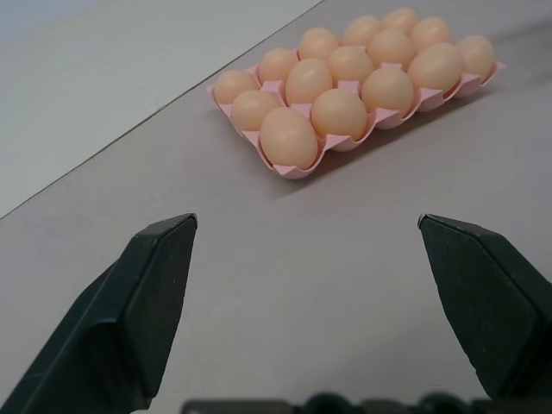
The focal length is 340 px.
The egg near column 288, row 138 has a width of 4.1 centimeters.
